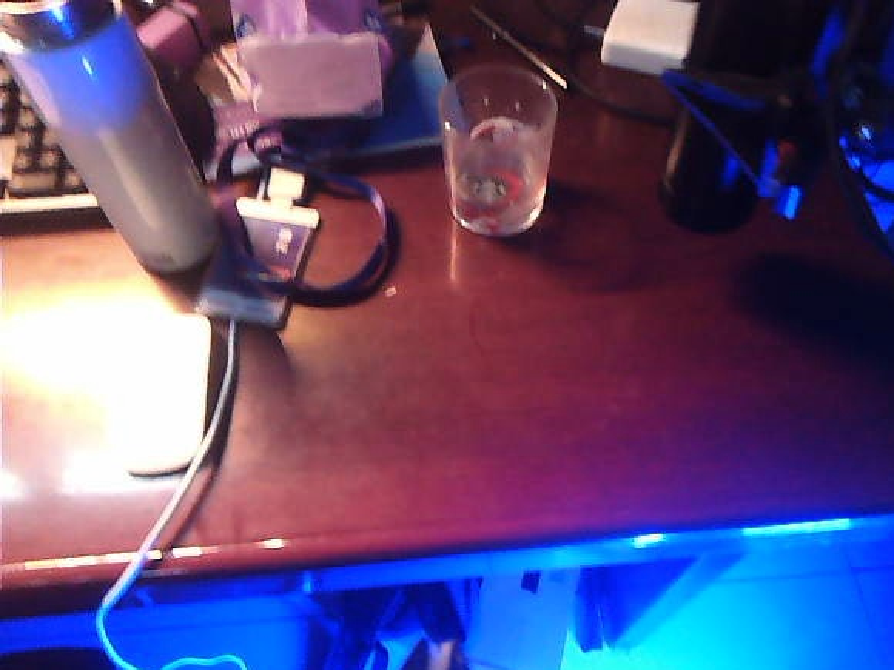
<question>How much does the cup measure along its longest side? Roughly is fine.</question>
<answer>From one end to the other, the cup is roughly 5in.</answer>
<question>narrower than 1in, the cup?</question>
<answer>no</answer>
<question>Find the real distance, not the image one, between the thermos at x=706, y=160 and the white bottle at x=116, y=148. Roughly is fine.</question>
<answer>Straight-line distance, the thermos to the white bottle: 13in.</answer>
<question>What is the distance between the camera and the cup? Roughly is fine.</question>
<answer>The z-distance from the camera to the cup is 18in.</answer>
